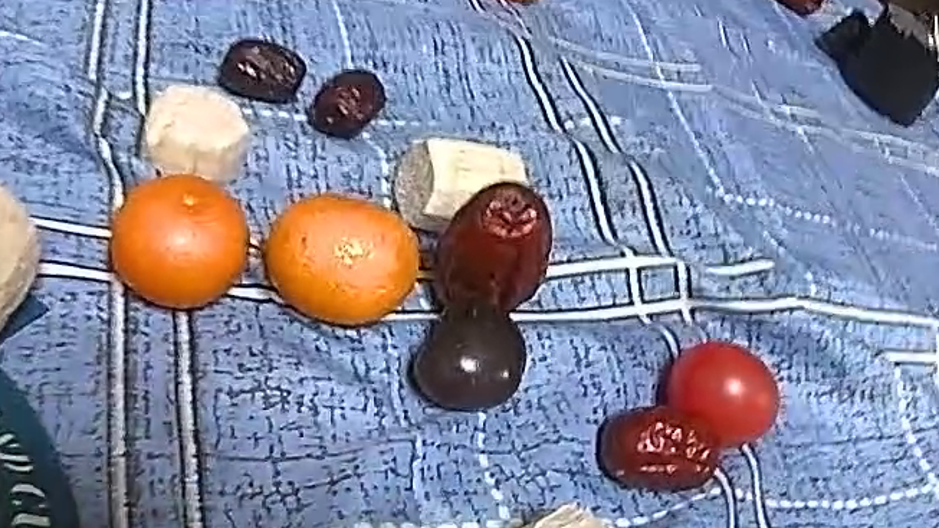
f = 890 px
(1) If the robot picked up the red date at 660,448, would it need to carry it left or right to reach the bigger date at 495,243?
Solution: left
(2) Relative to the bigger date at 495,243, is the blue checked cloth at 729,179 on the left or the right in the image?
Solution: right
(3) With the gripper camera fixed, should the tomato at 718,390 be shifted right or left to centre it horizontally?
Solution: left
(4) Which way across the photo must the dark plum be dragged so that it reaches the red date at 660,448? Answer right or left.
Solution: right
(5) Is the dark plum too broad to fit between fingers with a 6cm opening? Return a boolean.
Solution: false
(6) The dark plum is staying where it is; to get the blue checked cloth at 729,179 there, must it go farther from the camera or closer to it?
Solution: closer
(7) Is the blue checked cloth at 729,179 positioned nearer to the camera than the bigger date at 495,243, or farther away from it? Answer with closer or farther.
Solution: farther
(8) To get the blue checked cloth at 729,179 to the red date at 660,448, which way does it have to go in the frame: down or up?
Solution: down
